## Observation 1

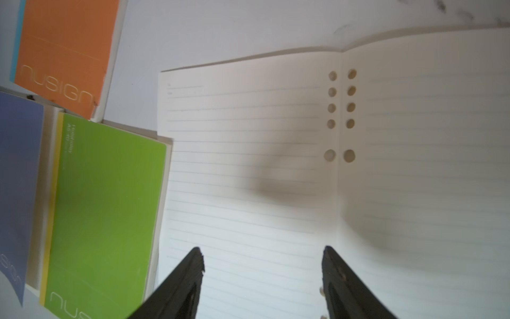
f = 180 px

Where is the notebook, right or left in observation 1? Right.
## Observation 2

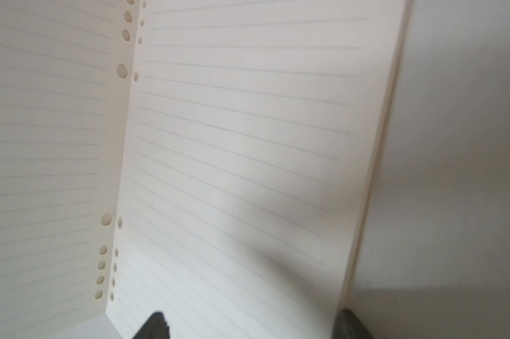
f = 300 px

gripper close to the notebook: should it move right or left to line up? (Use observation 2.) Left.
